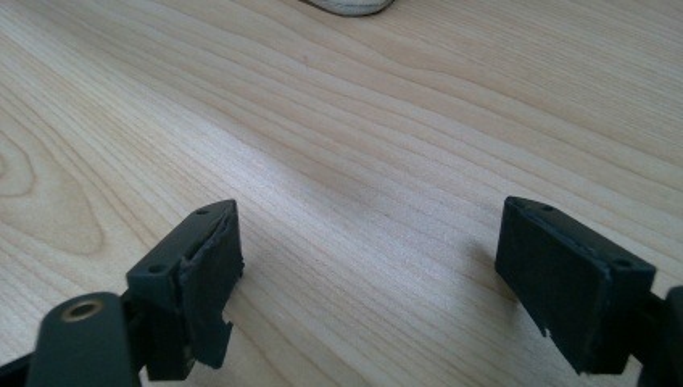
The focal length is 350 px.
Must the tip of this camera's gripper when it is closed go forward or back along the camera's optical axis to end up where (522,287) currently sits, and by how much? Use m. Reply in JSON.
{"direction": "back", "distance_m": 0.031}

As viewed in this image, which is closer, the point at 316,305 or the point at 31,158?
the point at 316,305

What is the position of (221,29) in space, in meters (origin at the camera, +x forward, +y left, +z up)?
(0.157, 0.053, 0.074)

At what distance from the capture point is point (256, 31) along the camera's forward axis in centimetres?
15.6

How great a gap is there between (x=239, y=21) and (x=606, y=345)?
172 millimetres

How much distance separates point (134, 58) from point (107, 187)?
0.06m

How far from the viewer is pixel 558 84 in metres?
0.14

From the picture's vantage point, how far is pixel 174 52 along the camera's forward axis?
0.15 meters

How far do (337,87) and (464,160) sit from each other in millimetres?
57

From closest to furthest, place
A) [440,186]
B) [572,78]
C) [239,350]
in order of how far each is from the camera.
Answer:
[239,350], [440,186], [572,78]

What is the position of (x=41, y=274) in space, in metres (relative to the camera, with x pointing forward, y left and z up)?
(0.105, 0.090, -0.024)

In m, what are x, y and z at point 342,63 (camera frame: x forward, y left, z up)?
(0.145, -0.001, 0.054)

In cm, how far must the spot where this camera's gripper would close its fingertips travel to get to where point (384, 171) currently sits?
1.9

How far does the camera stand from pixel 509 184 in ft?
0.39

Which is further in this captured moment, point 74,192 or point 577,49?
point 577,49

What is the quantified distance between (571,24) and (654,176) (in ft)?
0.26

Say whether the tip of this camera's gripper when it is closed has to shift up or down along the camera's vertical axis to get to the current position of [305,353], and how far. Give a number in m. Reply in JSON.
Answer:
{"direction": "down", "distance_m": 0.035}

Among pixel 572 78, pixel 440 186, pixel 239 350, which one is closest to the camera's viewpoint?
pixel 239 350

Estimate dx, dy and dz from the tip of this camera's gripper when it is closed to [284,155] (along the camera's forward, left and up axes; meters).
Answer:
(0.012, 0.029, 0.022)

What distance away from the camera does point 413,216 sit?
0.11 metres

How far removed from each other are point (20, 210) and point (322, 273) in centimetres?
10.3

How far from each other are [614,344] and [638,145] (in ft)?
0.32

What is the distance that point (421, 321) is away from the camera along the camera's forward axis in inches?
3.83

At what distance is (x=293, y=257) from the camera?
10.7 centimetres

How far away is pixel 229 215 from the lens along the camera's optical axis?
0.09m

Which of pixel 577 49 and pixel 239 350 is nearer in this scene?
pixel 239 350

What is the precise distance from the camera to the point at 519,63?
0.14m
